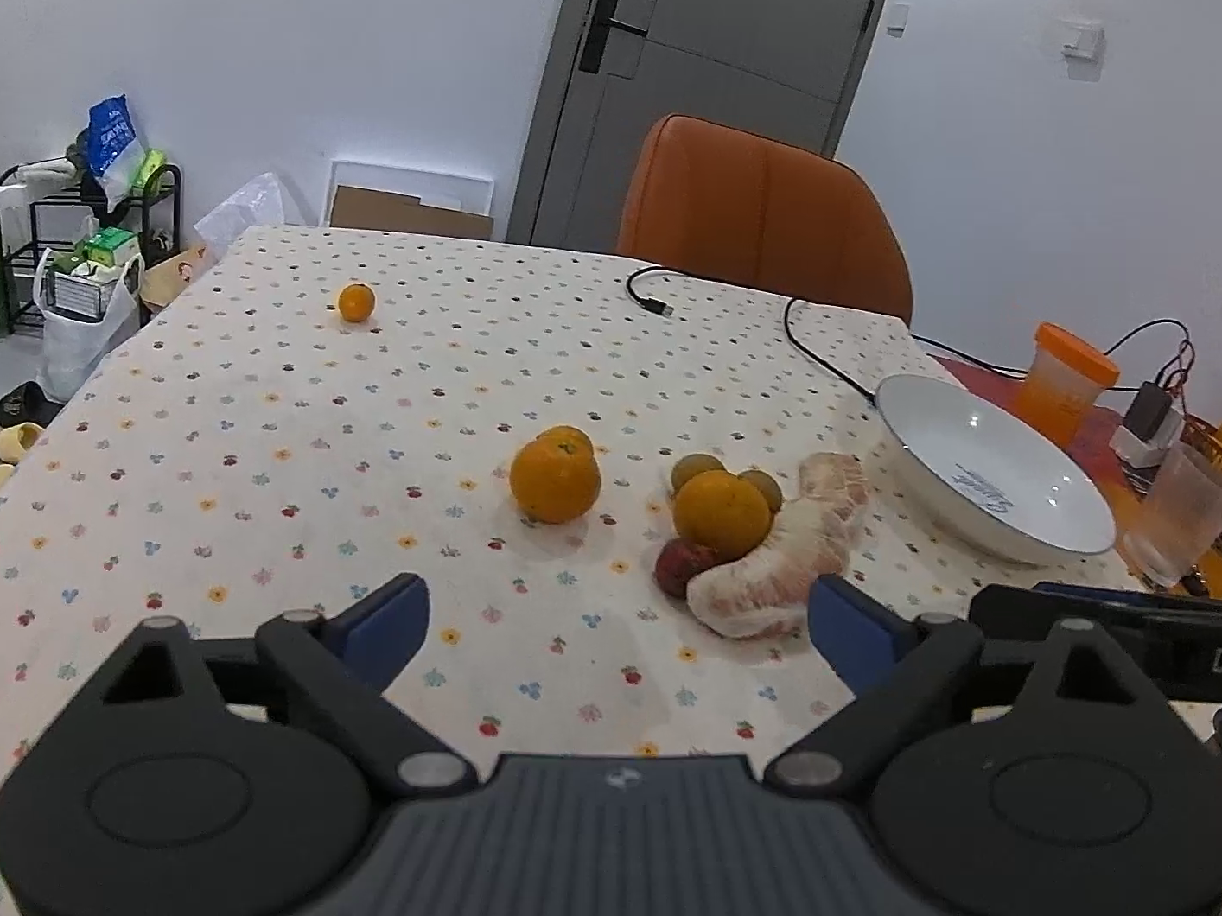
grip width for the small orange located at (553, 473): 1.5 in
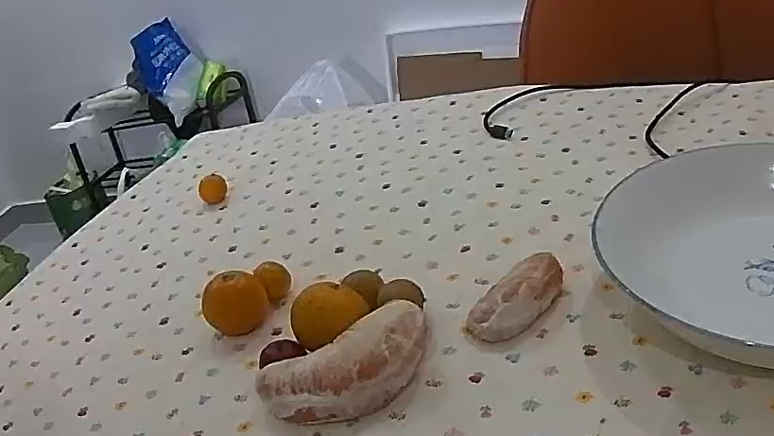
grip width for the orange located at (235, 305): 1.5 in
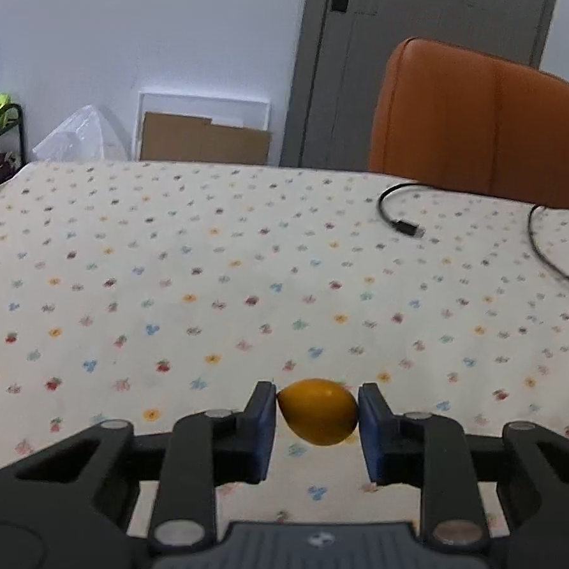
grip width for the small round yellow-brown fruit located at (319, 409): 0.8 in
